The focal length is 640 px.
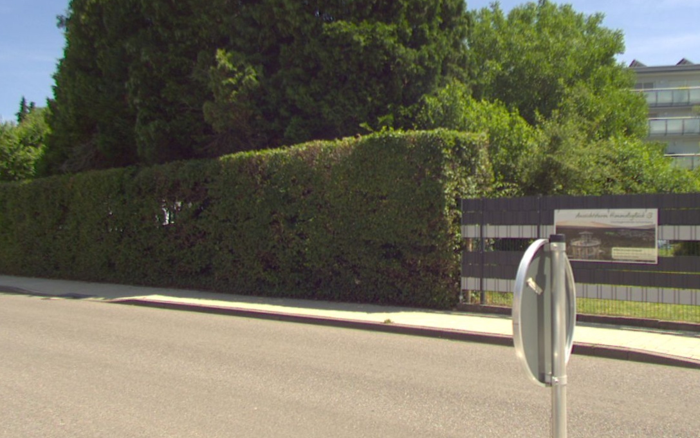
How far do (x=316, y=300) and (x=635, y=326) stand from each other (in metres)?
5.70

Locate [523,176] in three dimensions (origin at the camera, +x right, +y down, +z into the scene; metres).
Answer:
(3.38, -0.81, 12.27)

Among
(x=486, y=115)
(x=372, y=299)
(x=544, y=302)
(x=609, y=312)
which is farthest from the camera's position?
(x=486, y=115)

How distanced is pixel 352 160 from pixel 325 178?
0.71 meters

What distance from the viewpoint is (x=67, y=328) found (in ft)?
33.0

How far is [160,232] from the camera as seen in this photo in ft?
48.8

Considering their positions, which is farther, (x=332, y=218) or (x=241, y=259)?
(x=241, y=259)

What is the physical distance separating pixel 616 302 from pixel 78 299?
1089cm

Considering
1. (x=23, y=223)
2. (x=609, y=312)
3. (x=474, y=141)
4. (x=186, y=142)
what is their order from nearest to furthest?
(x=609, y=312)
(x=474, y=141)
(x=186, y=142)
(x=23, y=223)

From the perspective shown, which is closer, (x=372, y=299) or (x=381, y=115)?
(x=372, y=299)

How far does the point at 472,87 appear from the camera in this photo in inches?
541

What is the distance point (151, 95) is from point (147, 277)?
457cm

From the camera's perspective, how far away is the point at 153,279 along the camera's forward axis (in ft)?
49.9

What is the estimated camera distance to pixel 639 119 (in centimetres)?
3953

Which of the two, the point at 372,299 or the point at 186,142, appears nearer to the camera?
the point at 372,299

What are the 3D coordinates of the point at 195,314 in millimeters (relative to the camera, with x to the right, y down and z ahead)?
(-2637, 1597, 11223)

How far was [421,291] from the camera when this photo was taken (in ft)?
34.1

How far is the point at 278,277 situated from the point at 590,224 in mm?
6275

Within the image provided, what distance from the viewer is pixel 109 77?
62.8 feet

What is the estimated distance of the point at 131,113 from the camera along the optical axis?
55.3 ft

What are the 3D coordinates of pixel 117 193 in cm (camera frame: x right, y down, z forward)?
(-565, -60, 1603)

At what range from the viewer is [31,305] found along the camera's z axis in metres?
13.3

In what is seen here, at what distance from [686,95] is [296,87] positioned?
1830 inches
